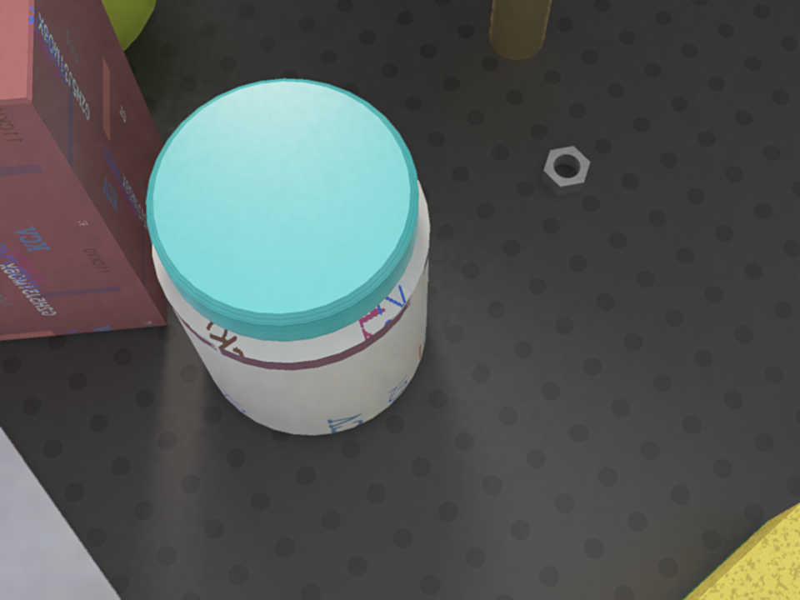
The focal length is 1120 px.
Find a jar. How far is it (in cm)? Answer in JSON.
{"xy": [294, 252], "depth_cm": 24.4}
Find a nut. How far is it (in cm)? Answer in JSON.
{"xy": [568, 159], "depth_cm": 35.4}
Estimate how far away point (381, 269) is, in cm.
24.3
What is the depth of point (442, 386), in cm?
33.1
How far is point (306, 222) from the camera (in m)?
0.247
